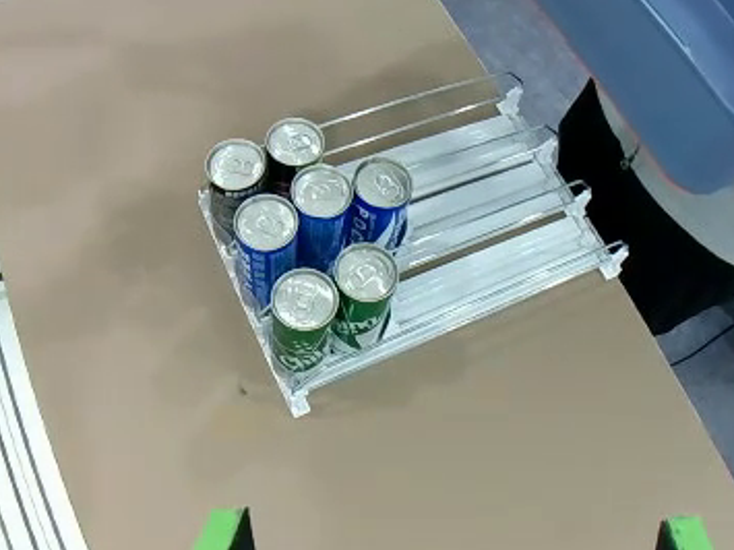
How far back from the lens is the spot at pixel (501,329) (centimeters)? The depth is 72.7 cm.
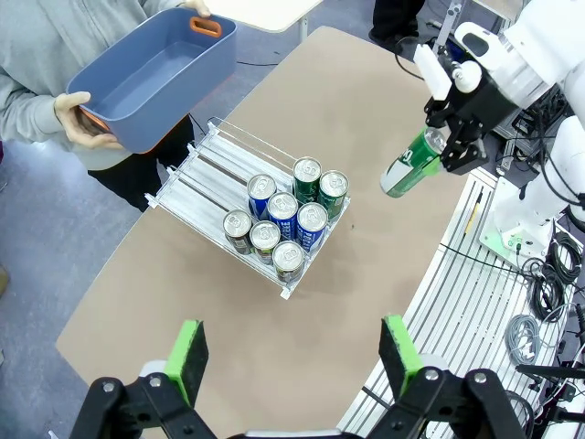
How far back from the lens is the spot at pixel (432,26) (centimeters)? The depth is 226.1 cm.
